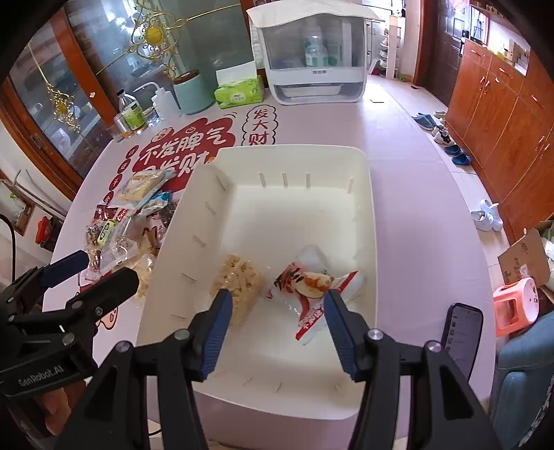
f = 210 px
how far away is the white plastic bin at (x=363, y=163) from the camera in this shot
[m]
Answer: around 0.250 m
Say the depth of the red-and-white snack packet at (x=312, y=290). [m]
Answer: around 0.203 m
i need the depth for the spot at pixel (x=249, y=299)
[m]
Answer: around 0.256 m
What is the distance between the camera and the spot at pixel (x=402, y=96) (m)?
Answer: around 1.706 m
Find the real distance, not the image one, between the white plastic bin at (x=363, y=163) and the red-and-white snack packet at (x=312, y=290). [m]
Answer: around 0.177 m
I need to know: is the spot at pixel (x=199, y=309) over 0.58 m from the camera? Return a boolean.
Answer: false
What is the distance between the camera and the spot at pixel (x=320, y=373) (m)?
Answer: around 0.214 m
What's the camera depth reading for the spot at pixel (x=328, y=282) (m)?
Answer: around 0.203 m
